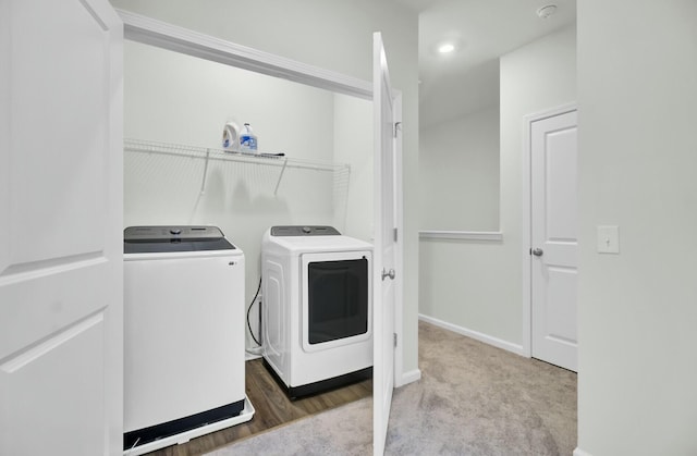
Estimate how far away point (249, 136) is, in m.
2.46
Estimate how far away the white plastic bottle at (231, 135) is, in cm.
246.9
